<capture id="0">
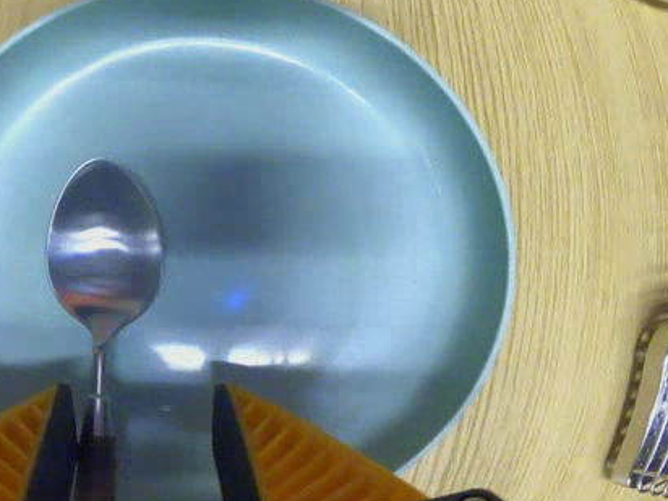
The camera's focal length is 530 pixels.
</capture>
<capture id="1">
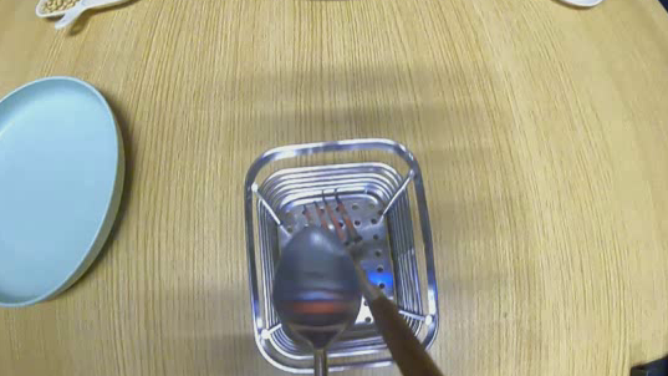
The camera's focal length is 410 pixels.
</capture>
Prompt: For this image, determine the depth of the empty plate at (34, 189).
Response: I'd say 11.0 inches.

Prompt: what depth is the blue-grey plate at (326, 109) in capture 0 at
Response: The camera is 7.7 inches from the blue-grey plate at (326, 109) in capture 0.

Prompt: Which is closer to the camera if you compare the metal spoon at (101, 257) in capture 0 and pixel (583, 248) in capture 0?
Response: Looks like the metal spoon at (101, 257) in capture 0.

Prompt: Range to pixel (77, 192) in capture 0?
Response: It's about 6.6 inches away.

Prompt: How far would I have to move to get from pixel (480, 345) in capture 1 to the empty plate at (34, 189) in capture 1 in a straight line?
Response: Estimated: 14.9 inches.

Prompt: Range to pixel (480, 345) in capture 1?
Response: Looks like 9.6 inches.

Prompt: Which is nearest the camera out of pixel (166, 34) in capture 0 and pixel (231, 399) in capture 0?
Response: The nearer one is pixel (231, 399) in capture 0.

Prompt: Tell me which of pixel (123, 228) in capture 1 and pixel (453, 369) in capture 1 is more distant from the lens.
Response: Pixel (123, 228) in capture 1 is deeper.

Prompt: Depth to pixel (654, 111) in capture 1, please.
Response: Its depth is about 11.8 inches.

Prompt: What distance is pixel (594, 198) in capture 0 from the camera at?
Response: Its depth is about 9.2 inches.

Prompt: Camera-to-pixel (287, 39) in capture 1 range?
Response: It's roughly 12.9 inches from the lens.

